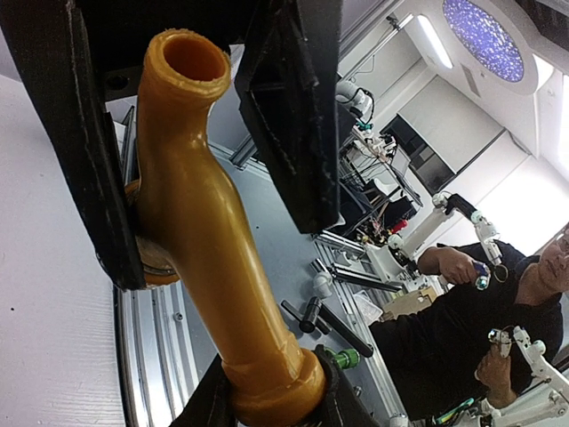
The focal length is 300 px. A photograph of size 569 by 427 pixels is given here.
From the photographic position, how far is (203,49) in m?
0.06

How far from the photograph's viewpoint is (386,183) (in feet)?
10.70

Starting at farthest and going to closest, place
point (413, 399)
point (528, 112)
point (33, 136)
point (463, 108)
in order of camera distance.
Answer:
point (463, 108) > point (528, 112) > point (413, 399) > point (33, 136)

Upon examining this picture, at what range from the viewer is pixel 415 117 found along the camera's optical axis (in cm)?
469.8

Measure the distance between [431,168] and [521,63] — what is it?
102.09 inches

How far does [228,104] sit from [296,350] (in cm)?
68.7

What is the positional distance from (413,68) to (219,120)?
17.440 feet

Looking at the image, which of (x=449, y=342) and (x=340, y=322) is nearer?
(x=340, y=322)

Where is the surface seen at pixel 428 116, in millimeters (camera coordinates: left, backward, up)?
(-2573, -4530, 1551)

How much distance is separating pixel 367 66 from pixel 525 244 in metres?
3.67

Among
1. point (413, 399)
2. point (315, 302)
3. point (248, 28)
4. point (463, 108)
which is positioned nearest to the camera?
point (248, 28)

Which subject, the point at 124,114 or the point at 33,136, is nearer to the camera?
the point at 33,136

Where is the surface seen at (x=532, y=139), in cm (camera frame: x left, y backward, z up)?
(-345.1, -301.2, 92.7)

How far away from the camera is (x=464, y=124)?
407.1 cm

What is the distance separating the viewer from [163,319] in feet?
1.17

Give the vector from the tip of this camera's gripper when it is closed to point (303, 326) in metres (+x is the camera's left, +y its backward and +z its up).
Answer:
(-0.047, -0.418, -0.159)

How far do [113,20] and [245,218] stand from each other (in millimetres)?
72

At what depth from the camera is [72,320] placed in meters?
0.28

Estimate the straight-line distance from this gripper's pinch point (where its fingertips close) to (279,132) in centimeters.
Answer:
7.6

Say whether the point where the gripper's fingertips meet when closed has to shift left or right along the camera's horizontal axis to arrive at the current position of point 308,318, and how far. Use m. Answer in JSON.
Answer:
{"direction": "right", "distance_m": 0.058}

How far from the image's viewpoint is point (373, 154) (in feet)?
8.69

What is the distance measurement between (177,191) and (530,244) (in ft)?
15.19

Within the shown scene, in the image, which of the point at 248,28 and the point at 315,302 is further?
the point at 315,302

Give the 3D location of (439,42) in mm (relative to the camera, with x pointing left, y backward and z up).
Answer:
(-2289, -3401, 2327)

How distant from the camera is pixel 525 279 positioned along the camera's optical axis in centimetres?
65.2

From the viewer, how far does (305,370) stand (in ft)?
0.22

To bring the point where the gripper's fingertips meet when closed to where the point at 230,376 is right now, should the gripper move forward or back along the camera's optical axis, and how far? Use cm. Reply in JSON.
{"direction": "back", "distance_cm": 2.9}
